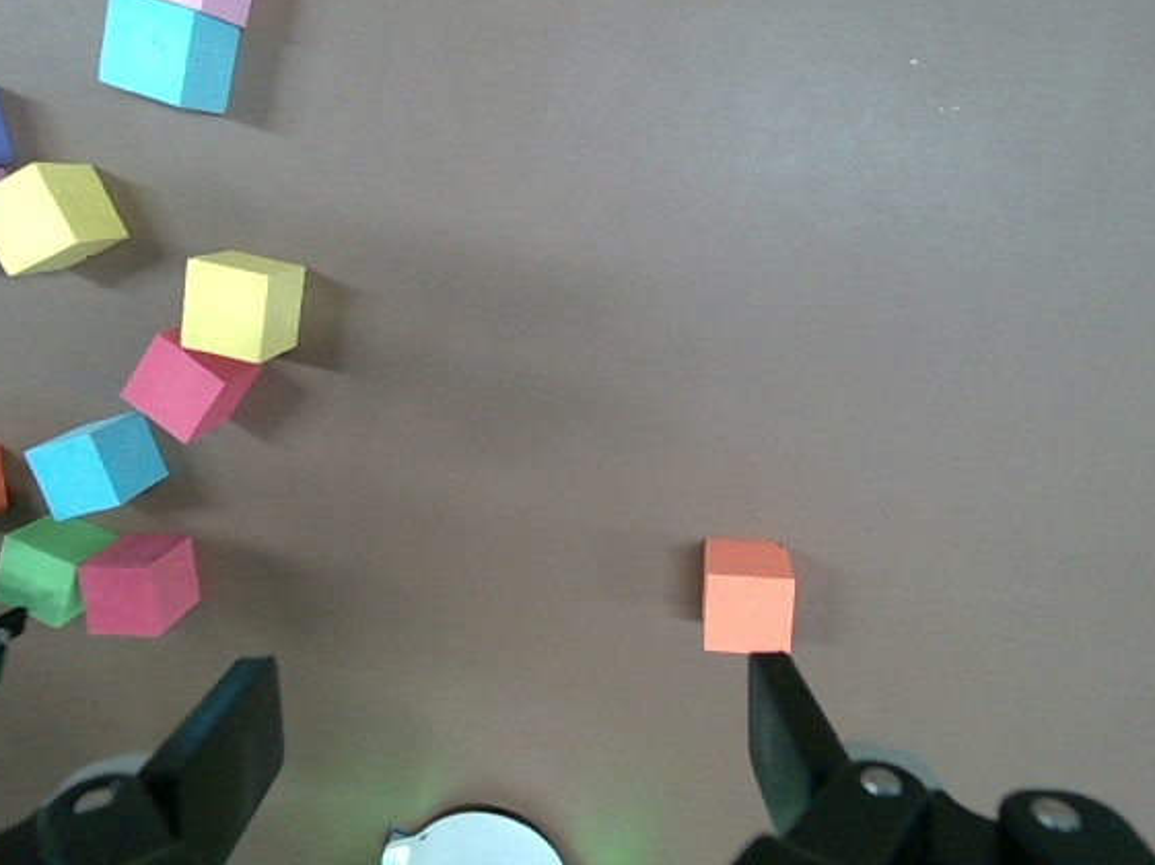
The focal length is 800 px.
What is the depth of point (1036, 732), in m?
0.608
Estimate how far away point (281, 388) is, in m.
0.619
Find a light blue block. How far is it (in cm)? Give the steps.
Pixel: (167, 52)
Endpoints: (152, 97), (181, 6)
Span in pixels = √((181 − 152)² + (97 − 6)²) = 96 px
Real span ≈ 6.0 cm
Distance = focal length × real span ÷ span in pixels = 800 × 6.0 ÷ 96 = 50.0 cm
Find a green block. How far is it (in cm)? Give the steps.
Pixel: (40, 561)
Endpoints: (4, 544), (75, 577)
Span in pixels = √((75 − 4)² + (577 − 544)²) = 78 px
Real span ≈ 6.3 cm
Distance = focal length × real span ÷ span in pixels = 800 × 6.3 ÷ 78 = 64.6 cm
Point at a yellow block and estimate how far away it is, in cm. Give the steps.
Pixel: (241, 297)
Endpoints: (184, 299), (299, 313)
Span in pixels = √((299 − 184)² + (313 − 299)²) = 116 px
Real span ≈ 7.7 cm
Distance = focal length × real span ÷ span in pixels = 800 × 7.7 ÷ 116 = 53.1 cm
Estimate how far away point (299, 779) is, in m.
0.702
